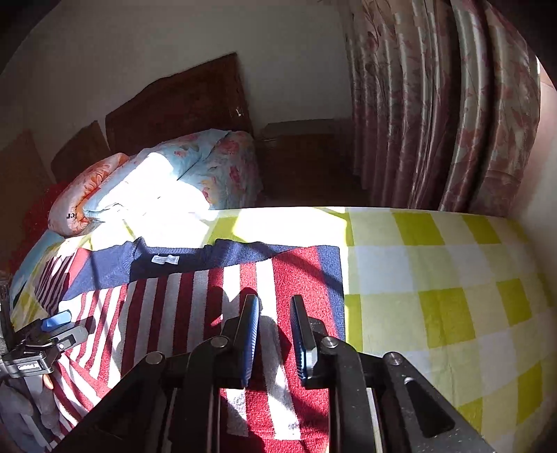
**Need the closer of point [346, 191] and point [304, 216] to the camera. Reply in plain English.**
I'd say point [304, 216].

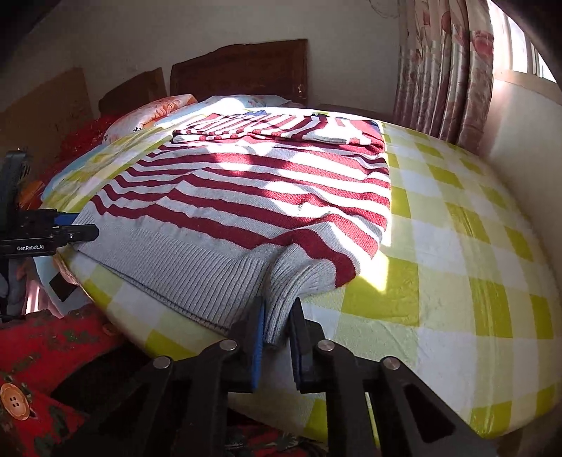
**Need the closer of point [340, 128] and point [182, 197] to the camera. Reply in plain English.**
I'd say point [182, 197].

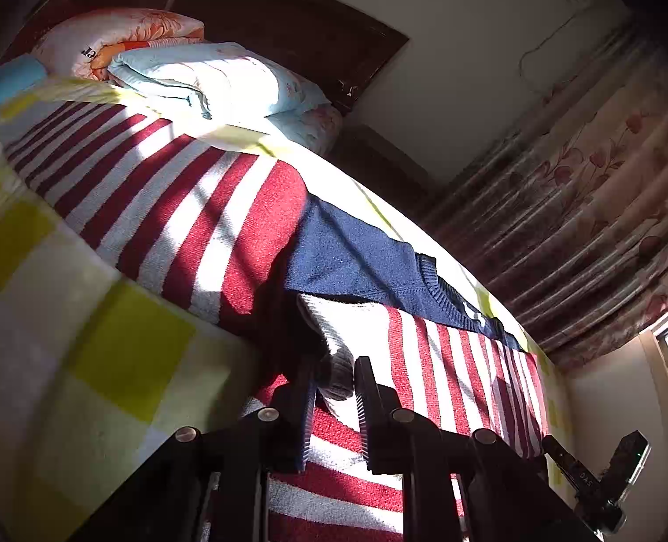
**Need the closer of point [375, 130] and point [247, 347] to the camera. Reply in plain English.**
I'd say point [247, 347].

